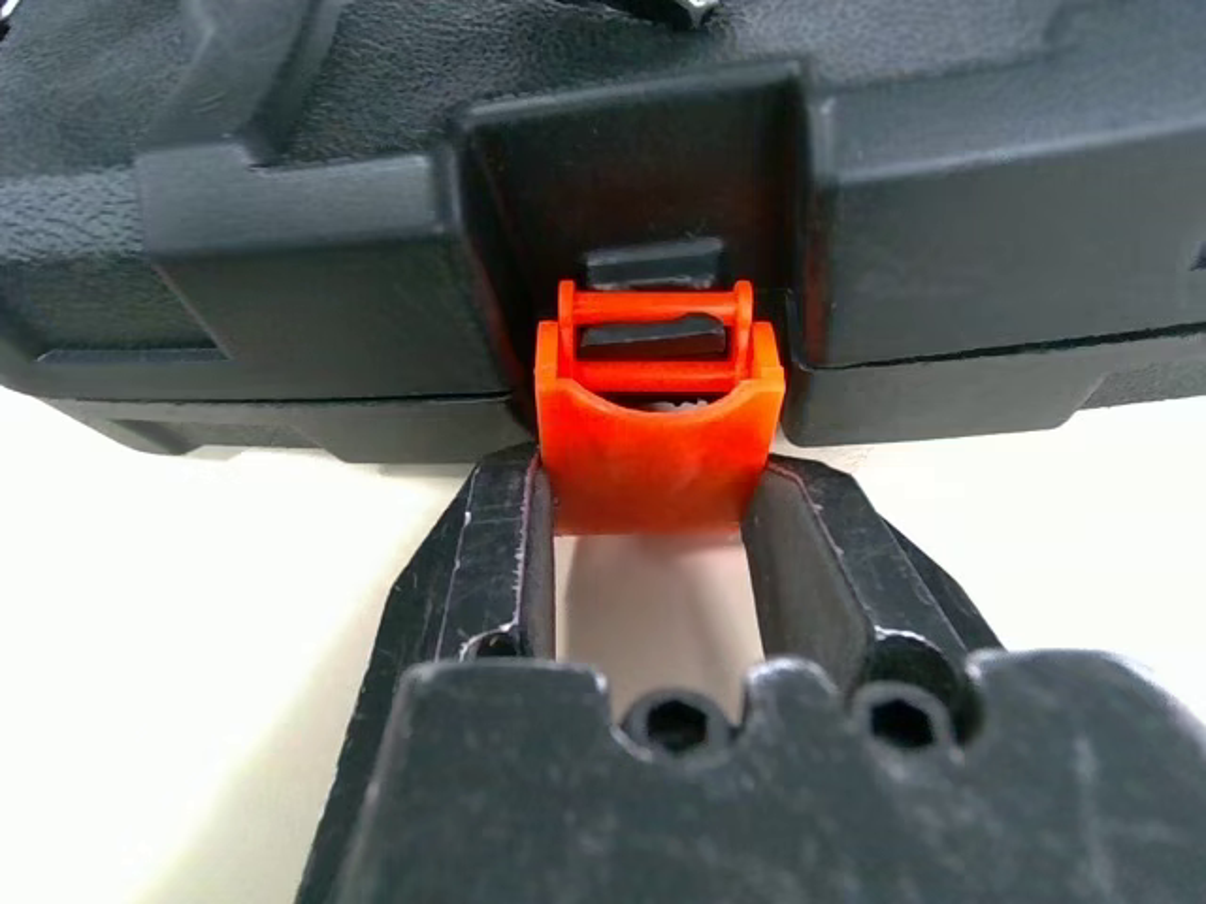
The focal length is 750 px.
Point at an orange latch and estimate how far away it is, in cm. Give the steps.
Position in the image: (630, 469)
Endpoints: (537, 408), (779, 408)
Apparent size = 779 - 537 = 242 px
Real size ≈ 2.5 cm
Distance = focal length · real size / apparent size = 750 · 2.5 / 242 = 7.7 cm
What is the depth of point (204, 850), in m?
0.099
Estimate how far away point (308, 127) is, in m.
0.071
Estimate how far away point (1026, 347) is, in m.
0.076
